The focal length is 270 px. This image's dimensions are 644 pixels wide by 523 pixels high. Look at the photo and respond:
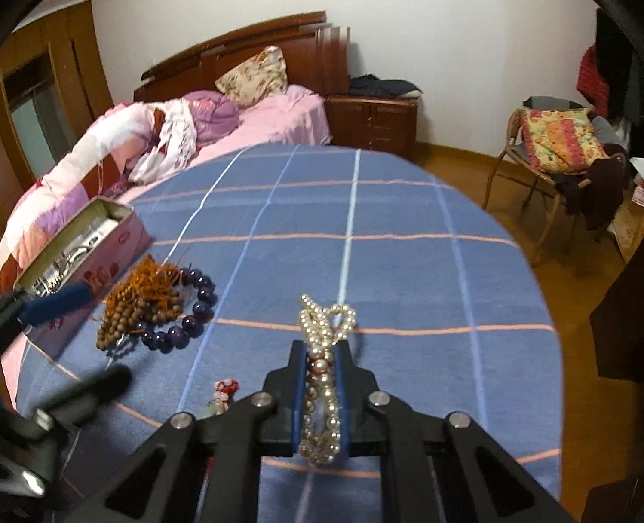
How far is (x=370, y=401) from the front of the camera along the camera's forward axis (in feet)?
0.235

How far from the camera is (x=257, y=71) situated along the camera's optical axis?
49.87 inches

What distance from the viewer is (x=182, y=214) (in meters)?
0.299

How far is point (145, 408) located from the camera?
0.445 feet

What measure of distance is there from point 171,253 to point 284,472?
0.779 ft

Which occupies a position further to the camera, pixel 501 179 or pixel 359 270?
pixel 501 179

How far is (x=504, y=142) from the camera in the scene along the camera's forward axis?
1425 mm

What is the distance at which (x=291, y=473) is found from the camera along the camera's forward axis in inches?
4.19

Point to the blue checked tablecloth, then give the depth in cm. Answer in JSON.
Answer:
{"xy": [389, 211], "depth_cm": 24.8}

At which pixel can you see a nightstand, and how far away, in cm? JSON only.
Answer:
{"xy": [372, 121], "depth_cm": 134.2}

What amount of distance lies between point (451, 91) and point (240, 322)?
1.909m

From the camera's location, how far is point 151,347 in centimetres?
17.3

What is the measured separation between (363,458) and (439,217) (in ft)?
0.695

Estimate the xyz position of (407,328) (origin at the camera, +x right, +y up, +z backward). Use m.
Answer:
(0.057, -0.044, -0.162)

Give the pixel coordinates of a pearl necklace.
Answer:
[325, 328]

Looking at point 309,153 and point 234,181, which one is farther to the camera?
point 309,153

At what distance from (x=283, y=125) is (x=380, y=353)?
1.148 metres

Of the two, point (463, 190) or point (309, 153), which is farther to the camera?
point (463, 190)

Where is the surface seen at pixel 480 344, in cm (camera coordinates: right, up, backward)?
(10.4, -5.2, -14.3)

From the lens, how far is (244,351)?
167mm

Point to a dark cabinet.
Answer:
[634,315]
